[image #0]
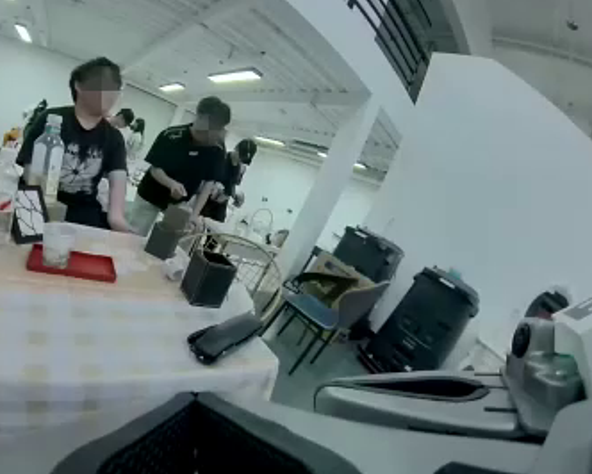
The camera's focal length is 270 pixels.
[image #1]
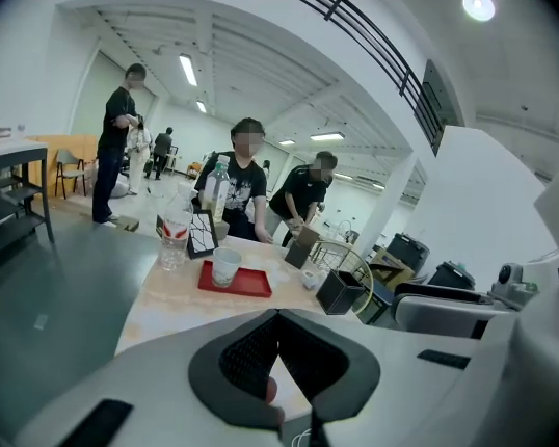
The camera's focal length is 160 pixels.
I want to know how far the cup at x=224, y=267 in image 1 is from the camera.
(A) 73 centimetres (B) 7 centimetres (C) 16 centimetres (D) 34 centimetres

(D)

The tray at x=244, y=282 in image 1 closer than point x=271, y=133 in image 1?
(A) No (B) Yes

(B)

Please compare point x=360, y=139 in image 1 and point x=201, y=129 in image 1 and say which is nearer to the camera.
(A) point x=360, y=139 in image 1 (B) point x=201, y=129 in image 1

(A)

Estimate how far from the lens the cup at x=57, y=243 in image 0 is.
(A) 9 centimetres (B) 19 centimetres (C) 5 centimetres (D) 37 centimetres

(D)

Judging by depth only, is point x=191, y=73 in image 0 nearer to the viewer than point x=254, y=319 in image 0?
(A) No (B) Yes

(A)

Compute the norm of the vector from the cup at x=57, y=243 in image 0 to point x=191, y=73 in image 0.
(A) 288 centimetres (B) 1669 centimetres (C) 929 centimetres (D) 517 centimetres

(D)

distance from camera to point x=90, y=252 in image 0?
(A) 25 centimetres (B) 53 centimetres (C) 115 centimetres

(B)

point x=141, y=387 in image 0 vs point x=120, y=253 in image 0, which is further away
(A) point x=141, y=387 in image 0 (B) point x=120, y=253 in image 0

(B)

